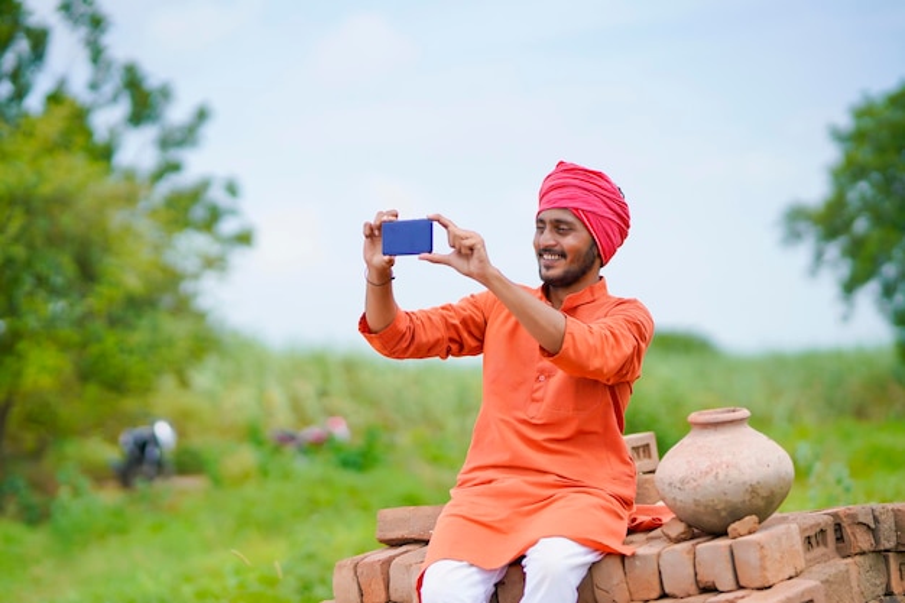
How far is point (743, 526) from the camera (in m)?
3.79
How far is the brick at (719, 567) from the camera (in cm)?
373.0
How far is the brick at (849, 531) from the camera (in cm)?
431.6
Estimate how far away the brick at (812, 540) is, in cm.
415.6
